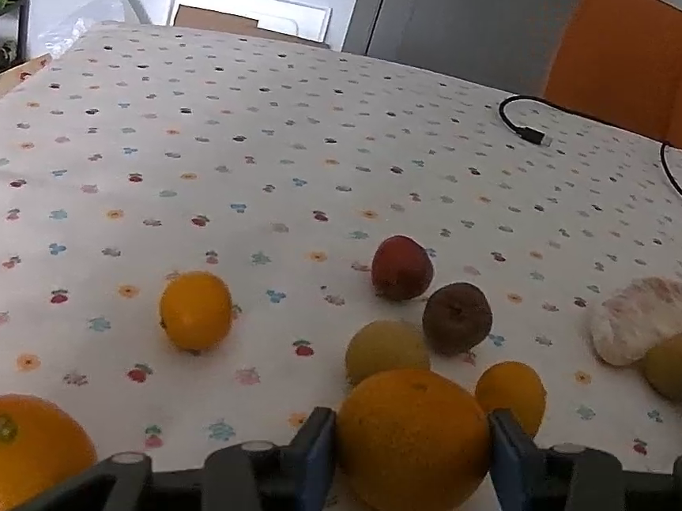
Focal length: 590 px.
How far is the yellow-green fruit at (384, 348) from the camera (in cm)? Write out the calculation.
Physical size ≈ 2.6 cm
Edge pixels: (344, 358), (425, 339)
Apparent size = √((425 − 344)² + (358 − 339)²) = 83 px
Depth = focal length × physical size ÷ apparent size = 590 × 2.6 ÷ 83 = 18.5 cm
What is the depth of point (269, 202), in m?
0.26
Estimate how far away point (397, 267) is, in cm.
22.4
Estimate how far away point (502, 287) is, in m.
0.27
